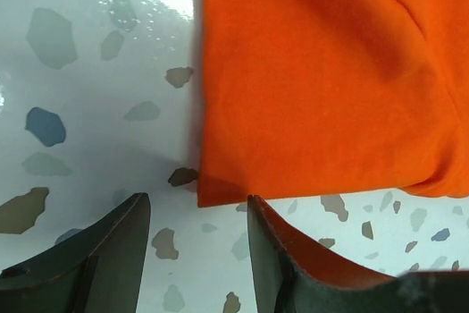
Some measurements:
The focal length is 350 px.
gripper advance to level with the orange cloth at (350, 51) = 5.1 cm
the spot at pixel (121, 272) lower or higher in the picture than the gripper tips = lower
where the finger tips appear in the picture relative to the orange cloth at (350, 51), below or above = below
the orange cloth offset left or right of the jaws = right 6.8 cm
